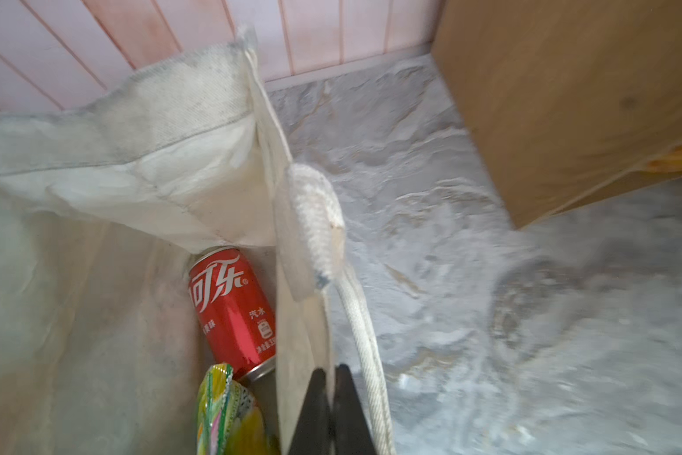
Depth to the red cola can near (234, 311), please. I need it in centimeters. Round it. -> It's 24 centimeters away.
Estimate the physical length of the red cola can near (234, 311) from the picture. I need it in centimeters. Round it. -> 10 centimeters.
